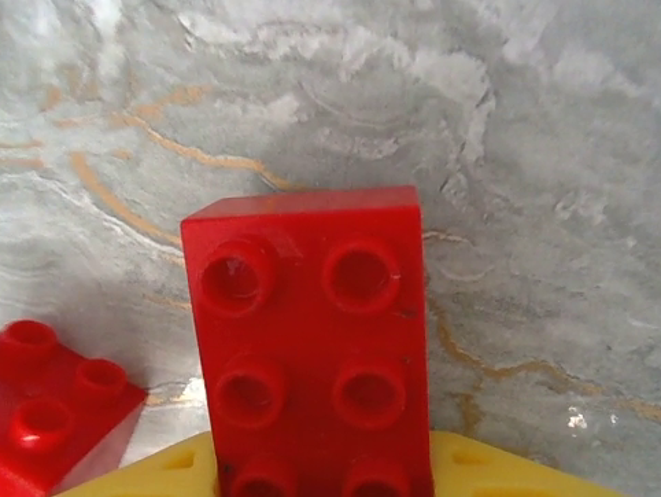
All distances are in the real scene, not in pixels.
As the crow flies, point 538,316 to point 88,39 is 3.6 inches.
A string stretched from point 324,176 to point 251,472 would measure 1.9 inches.
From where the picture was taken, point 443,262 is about 3.6 inches away.
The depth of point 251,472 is 2.9 inches.
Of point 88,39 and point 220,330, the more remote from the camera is point 88,39.
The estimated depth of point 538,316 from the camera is 3.6 inches.
